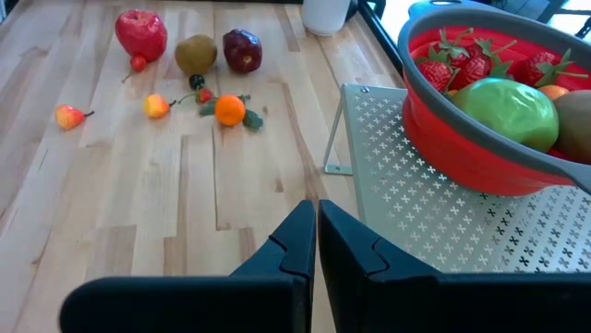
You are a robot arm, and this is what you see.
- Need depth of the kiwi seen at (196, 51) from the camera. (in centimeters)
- Roughly 47.7 cm from the viewpoint.
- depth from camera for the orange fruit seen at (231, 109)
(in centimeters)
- Somewhere near 42.6 cm.
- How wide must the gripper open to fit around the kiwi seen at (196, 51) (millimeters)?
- About 69 mm.
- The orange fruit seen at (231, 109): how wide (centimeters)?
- I'd estimate 4.3 cm.
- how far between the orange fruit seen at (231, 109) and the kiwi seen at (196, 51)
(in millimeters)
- Around 133 mm, point to point.
